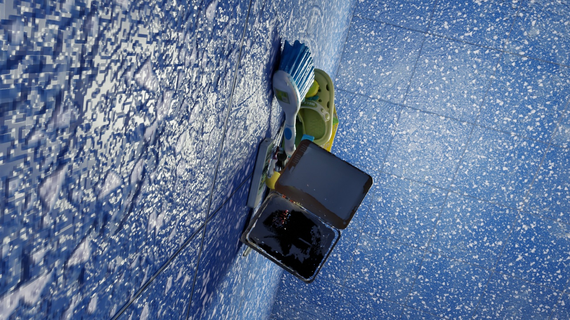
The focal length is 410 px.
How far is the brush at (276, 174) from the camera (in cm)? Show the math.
Edge pixels: (309, 135), (267, 187)
Physical size across the view ≈ 16.3 cm
Size in the image = √((309 − 267)² + (187 − 135)²) = 67 px
Distance from the camera = focal length × physical size / size in the image = 410 × 16.3 / 67 = 99.7 cm
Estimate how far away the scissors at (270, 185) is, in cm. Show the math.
Edge pixels: (276, 172), (242, 256)
Physical size across the view ≈ 21.3 cm
Size in the image = √((276 − 242)² + (256 − 172)²) = 91 px
Distance from the camera = focal length × physical size / size in the image = 410 × 21.3 / 91 = 96.0 cm
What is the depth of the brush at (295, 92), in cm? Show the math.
Edge pixels: (311, 53), (284, 151)
Physical size across the view ≈ 20.0 cm
Size in the image = √((311 − 284)² + (151 − 53)²) = 102 px
Distance from the camera = focal length × physical size / size in the image = 410 × 20.0 / 102 = 80.4 cm
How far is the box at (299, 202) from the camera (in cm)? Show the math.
Edge pixels: (342, 159), (276, 264)
Physical size across the view ≈ 26.2 cm
Size in the image = √((342 − 276)² + (264 − 159)²) = 124 px
Distance from the camera = focal length × physical size / size in the image = 410 × 26.2 / 124 = 86.6 cm
